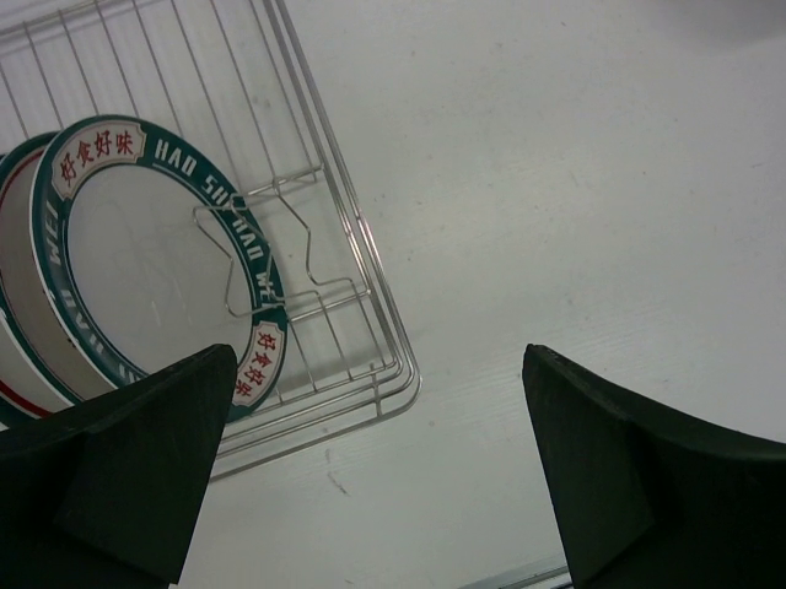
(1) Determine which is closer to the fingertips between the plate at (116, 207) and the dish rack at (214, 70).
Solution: Pretty sure it's the plate.
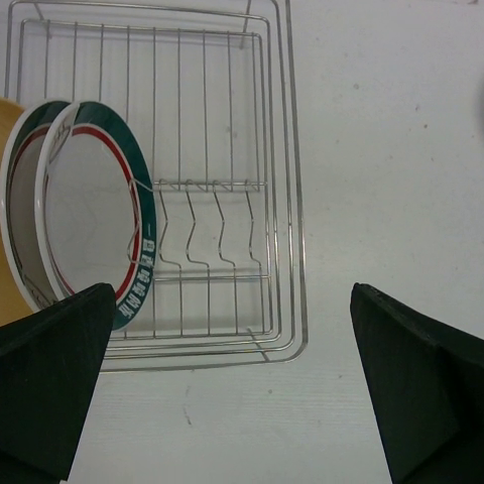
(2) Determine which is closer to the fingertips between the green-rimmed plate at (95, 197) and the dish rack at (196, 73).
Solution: Pretty sure it's the green-rimmed plate.
